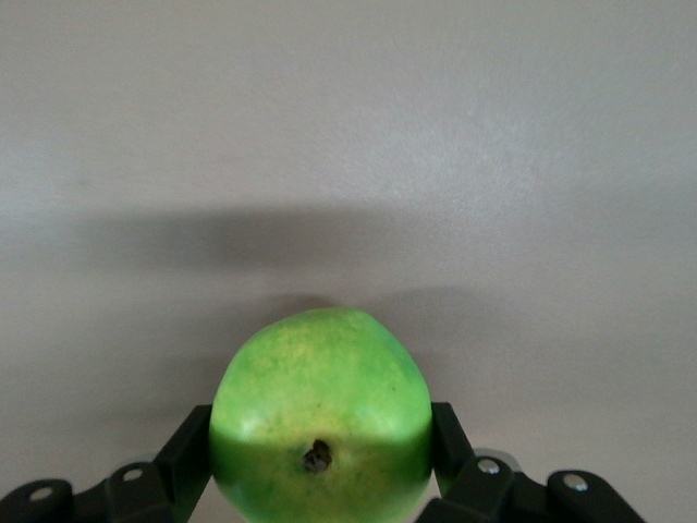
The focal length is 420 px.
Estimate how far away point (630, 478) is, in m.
0.226
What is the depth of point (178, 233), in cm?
21.0
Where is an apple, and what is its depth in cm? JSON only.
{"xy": [320, 433], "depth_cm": 12.2}
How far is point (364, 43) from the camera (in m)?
0.195
